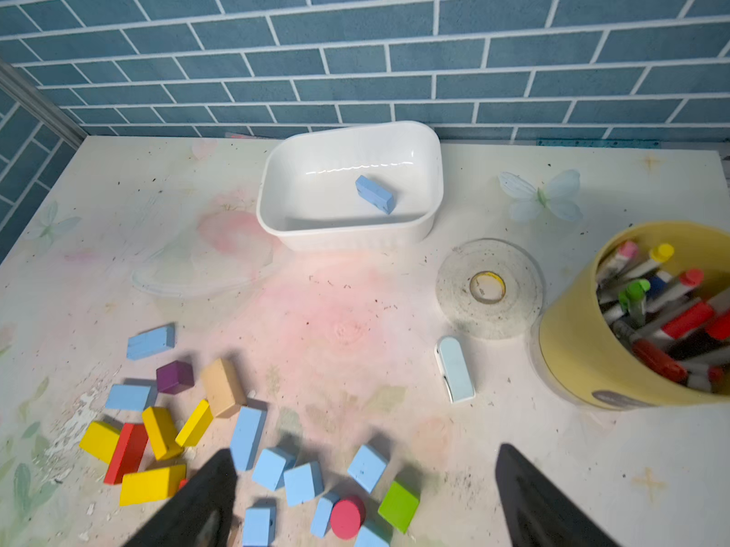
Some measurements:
- distance camera the white tub seen at x=343, y=233
Give it in inches. Roughly is fine. Number only.
= 15
- The yellow cup seen at x=580, y=340 is how far from the camera, in inches? Roughly is fine. Number only.
= 9
- Could you estimate how far the green cube seen at x=398, y=507 is from the camera, in inches? Roughly is fine. Number only.
= 11
- If you measured straight from the single blue block seen at x=375, y=194 to the red round pc seen at x=347, y=518 with a ruler, what would you get, in inches? Roughly is fine. Number only.
= 14
